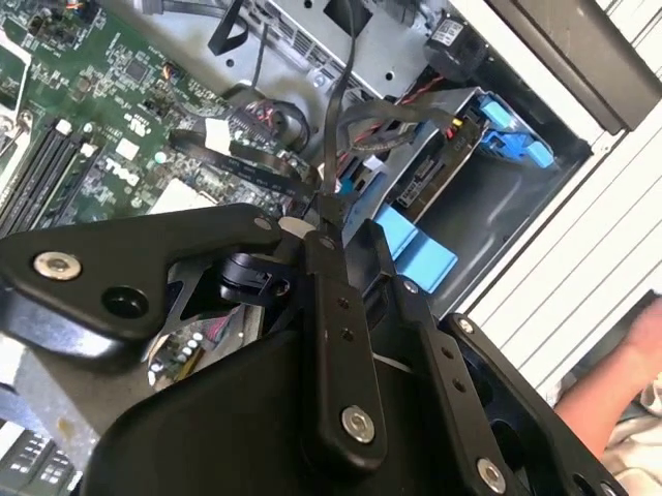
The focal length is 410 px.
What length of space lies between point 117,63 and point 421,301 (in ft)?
0.95

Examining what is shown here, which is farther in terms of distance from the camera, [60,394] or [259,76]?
[259,76]

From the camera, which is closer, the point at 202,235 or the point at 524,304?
the point at 202,235

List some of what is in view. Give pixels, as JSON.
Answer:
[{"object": "black wire", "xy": [336, 115]}]

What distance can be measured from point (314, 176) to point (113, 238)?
255 mm

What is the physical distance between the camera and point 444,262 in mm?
226

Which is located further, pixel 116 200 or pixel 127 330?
pixel 116 200

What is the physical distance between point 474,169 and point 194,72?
0.729 feet

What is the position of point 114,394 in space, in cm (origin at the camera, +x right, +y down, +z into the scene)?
(-3.4, 2.3, 6.3)

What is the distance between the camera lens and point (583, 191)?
15.71 inches

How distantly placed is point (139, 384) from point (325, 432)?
0.03m

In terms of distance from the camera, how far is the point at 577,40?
0.18m

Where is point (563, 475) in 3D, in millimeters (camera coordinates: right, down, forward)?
(45, 44, 78)

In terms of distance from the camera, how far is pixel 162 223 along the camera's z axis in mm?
89

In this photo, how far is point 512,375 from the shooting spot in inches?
4.08

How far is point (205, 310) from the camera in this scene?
101mm

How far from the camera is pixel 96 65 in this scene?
29.1 cm

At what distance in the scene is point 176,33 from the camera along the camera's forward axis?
11.77 inches
